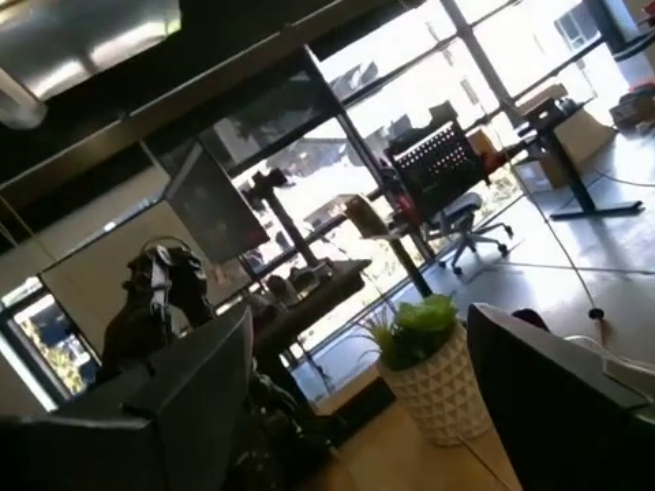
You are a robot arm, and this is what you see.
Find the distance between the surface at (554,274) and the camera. About 279.4 cm.
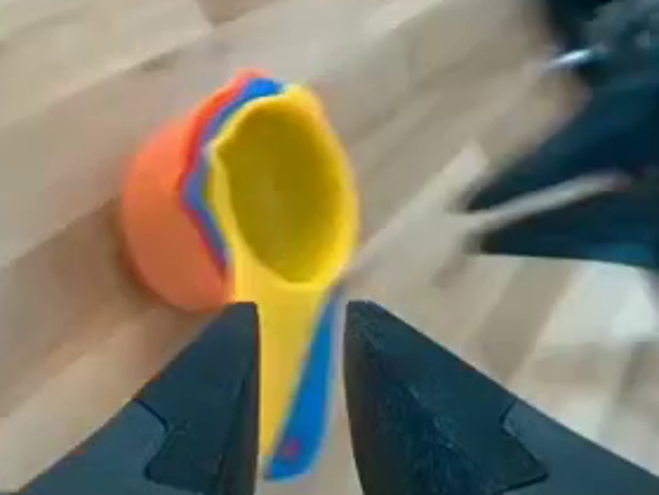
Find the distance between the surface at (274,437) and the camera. About 26.7 cm.
